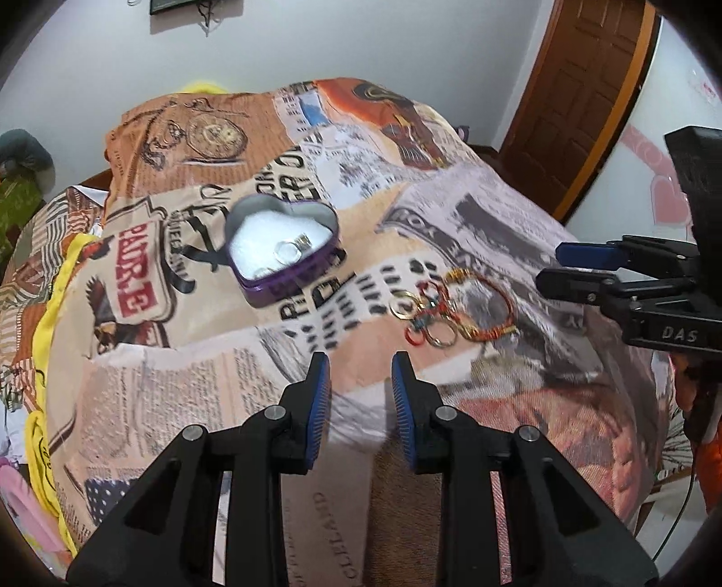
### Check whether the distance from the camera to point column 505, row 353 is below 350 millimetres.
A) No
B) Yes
B

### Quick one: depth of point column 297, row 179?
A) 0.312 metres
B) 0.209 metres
A

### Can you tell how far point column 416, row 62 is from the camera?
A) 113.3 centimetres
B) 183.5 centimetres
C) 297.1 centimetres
A

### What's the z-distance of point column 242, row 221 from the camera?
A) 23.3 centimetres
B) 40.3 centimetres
A

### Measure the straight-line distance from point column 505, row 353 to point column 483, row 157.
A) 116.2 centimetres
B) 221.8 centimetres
B

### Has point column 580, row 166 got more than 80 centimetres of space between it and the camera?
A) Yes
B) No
A

